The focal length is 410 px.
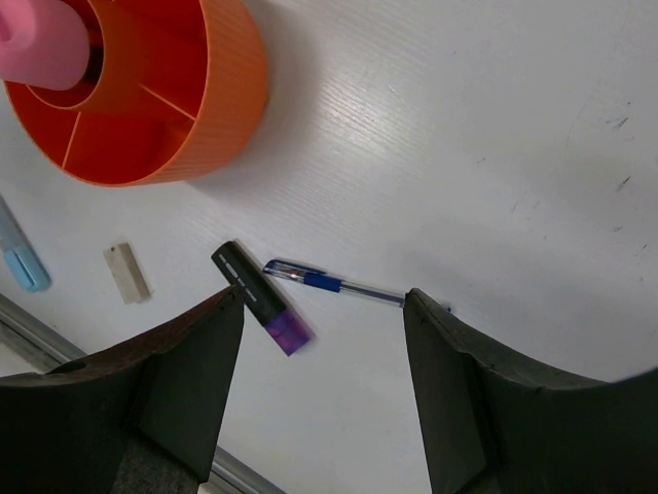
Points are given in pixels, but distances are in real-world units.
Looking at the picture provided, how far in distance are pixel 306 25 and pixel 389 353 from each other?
0.826ft

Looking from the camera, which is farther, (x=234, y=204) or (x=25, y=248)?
(x=25, y=248)

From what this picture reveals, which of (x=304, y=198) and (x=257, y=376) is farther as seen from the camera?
(x=257, y=376)

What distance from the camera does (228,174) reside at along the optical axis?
0.324 metres

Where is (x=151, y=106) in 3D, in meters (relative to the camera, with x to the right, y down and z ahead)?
(-0.114, -0.084, 0.246)

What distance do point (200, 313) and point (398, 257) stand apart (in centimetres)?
20.5

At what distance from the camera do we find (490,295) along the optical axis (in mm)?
288

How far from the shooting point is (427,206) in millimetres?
288

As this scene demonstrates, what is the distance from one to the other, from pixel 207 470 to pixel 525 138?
25.5cm

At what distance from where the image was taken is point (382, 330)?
31.6 centimetres

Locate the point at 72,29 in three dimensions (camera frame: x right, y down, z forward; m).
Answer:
(-0.125, -0.101, 0.187)

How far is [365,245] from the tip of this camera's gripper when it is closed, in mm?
160

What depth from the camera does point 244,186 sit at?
323 mm

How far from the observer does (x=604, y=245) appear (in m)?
0.262

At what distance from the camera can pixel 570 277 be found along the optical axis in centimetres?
27.1

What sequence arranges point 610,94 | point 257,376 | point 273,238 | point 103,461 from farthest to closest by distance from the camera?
1. point 257,376
2. point 273,238
3. point 610,94
4. point 103,461

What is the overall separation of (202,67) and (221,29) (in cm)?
6.6

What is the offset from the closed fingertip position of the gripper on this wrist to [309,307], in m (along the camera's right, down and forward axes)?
(-0.017, 0.032, 0.180)

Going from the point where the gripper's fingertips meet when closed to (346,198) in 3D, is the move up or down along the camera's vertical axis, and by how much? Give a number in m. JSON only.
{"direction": "up", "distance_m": 0.053}

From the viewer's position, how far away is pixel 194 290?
357 millimetres

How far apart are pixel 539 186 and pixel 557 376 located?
0.225 meters

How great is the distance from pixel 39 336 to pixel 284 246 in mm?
308

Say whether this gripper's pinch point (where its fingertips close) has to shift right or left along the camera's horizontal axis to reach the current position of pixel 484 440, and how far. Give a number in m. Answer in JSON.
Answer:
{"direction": "right", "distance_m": 0.030}

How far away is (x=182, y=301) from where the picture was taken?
36.3cm

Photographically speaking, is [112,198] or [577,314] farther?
[112,198]

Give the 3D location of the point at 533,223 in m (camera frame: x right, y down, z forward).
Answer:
(0.132, -0.014, 0.271)

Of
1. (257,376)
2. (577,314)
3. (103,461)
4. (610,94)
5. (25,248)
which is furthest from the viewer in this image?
(25,248)
